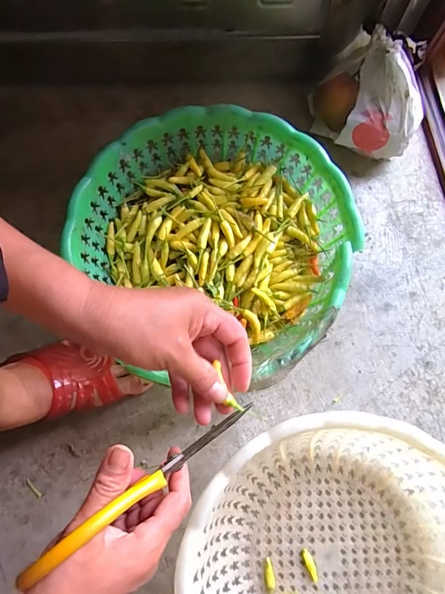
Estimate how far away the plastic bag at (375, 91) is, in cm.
55.2
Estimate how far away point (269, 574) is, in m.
0.461
